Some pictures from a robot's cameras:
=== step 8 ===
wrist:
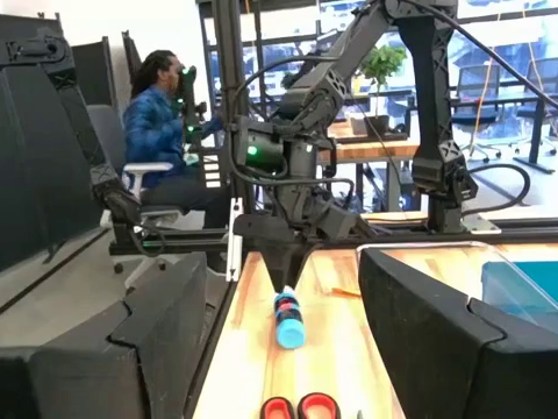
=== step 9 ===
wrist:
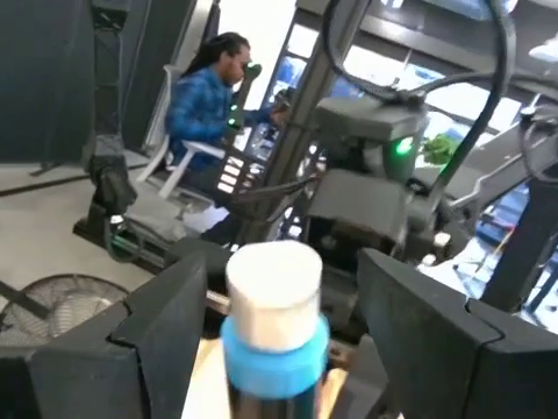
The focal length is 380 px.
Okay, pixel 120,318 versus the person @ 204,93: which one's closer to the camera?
Between pixel 120,318 and the person @ 204,93, the one more in the foreground is pixel 120,318.

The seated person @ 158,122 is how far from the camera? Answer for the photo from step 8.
The distance between the camera and the seated person @ 158,122 comes out to 1937 millimetres.

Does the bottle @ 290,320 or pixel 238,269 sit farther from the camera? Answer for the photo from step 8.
Of the bottle @ 290,320 and pixel 238,269, the one sitting further away is pixel 238,269.

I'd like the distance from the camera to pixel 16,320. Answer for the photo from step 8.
By my estimate, pixel 16,320 is 1973 millimetres from the camera.

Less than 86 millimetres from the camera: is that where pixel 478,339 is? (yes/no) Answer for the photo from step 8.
Yes

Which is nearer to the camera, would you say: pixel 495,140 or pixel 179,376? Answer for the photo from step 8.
Of pixel 495,140 and pixel 179,376, nearest the camera position is pixel 179,376.

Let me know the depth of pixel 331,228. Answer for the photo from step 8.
Relative to the camera, pixel 331,228 sits at a depth of 490 millimetres.

